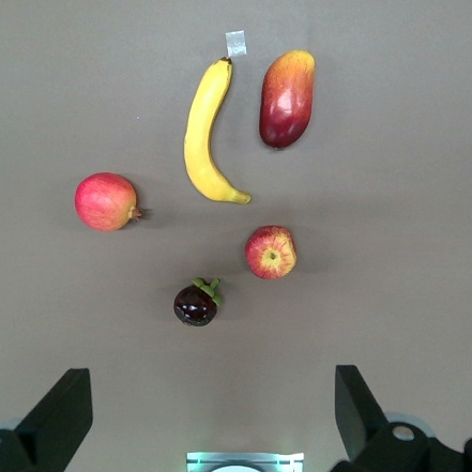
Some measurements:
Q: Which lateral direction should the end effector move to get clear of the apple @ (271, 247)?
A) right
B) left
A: B
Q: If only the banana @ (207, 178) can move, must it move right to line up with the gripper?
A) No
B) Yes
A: B
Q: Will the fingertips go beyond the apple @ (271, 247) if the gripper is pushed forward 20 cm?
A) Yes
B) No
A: B
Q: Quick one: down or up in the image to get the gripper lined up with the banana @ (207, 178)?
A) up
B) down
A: A
